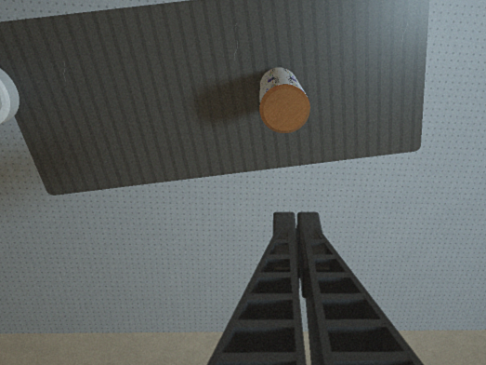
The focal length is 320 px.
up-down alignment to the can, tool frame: 9 mm up
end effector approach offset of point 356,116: 330 mm
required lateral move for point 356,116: Right
